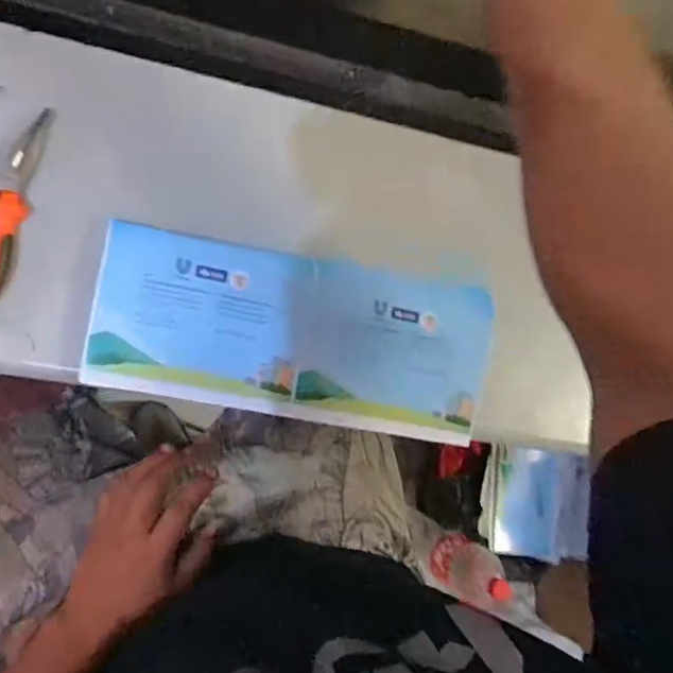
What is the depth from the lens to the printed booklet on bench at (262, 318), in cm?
45.9
